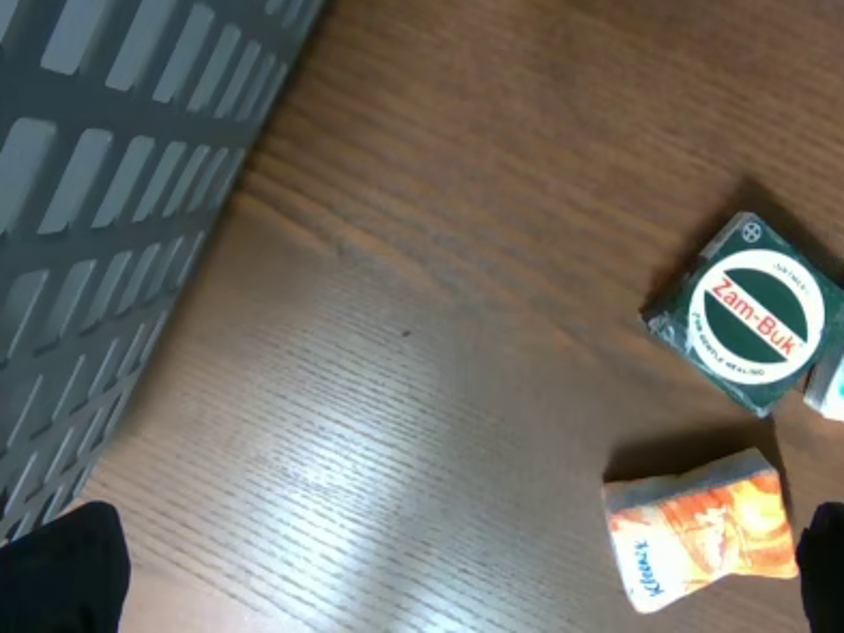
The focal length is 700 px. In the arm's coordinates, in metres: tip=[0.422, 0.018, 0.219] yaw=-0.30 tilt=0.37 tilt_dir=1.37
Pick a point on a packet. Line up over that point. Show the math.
Packet: at (696, 522)
Spot straight below the gripper: (473, 329)
Offset right in the image ≈ 0.094 m
Offset up in the image ≈ -0.074 m
Image right, in the arm's axes = (cos(yaw), sin(yaw)) = (cos(-0.30), sin(-0.30)) = (0.955, -0.296)
Image up, in the arm's axes = (-sin(yaw), cos(yaw)) = (0.296, 0.955)
Move = offset right × image right + offset up × image up = 0.094 × (0.955, -0.296) + (-0.074) × (0.296, 0.955) = (0.068, -0.098) m
Target = tip + move = (0.422, 0.018) + (0.068, -0.098) = (0.490, -0.080) m
Distance to move = √(0.068² + (-0.098)²) = 0.119 m
Lined up before the move (within 0.02 m)? 0.119 ≥ 0.02, so no
